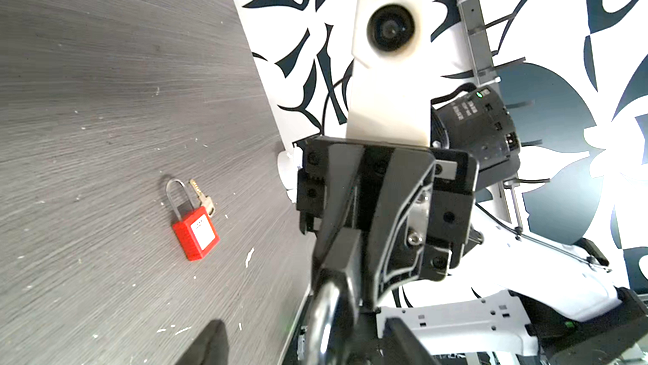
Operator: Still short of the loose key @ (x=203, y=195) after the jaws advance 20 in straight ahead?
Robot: no
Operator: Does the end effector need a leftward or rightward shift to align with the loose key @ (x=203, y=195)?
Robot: left
